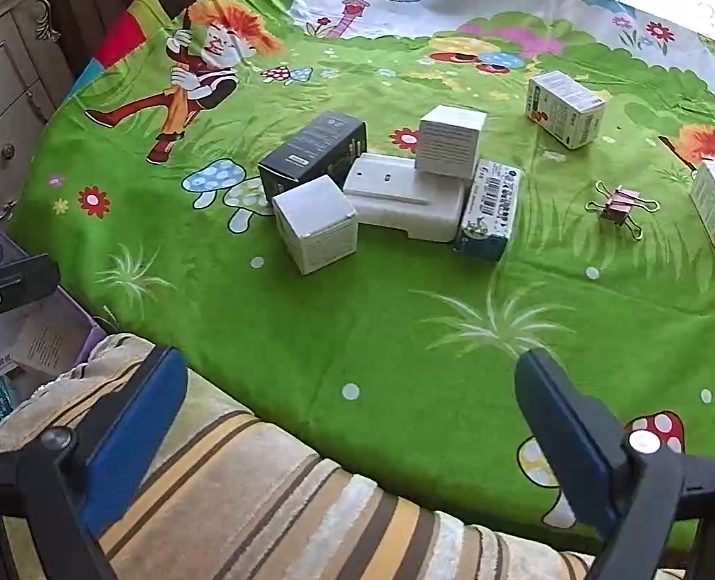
Q1. Which is closer: the stacked white box, point x=686, y=140?
A1. stacked white box

